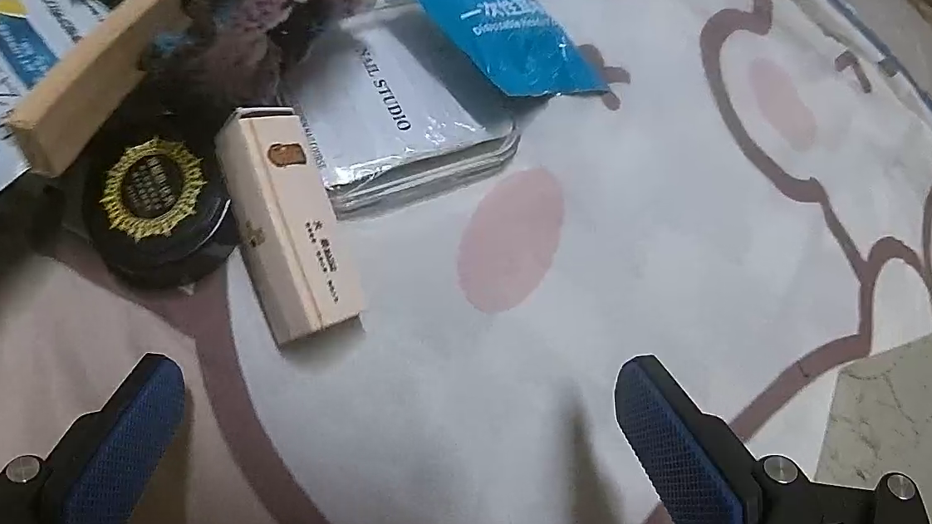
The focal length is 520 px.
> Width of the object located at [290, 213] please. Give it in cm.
2.4
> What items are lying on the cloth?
A round black container, a slim cream box, a clear-wrapped flat pack, a blue packet, a wooden piece and something fluffy
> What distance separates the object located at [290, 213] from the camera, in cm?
12.0
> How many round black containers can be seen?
One
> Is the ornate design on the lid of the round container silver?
No, it's gold-yellow
